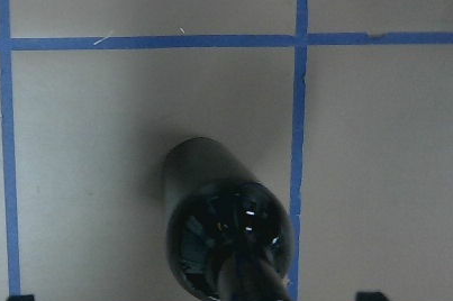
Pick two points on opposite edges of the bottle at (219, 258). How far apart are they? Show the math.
Actual span ≈ 6.6 cm
Opposite edges: (171, 266), (291, 248)
Span in pixels = √((291 - 171)² + (266 - 248)²) = 121 px
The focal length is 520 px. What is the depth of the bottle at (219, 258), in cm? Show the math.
Distance = focal length · actual span / span in pixels = 520 · 6.6 / 121 = 28.4 cm
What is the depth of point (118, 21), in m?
0.42
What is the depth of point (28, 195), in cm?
43.9
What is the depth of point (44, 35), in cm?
42.1
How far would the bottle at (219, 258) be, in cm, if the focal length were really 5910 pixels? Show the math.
Distance = focal length · actual span / span in pixels = 5910 · 6.6 / 121 = 322.4 cm
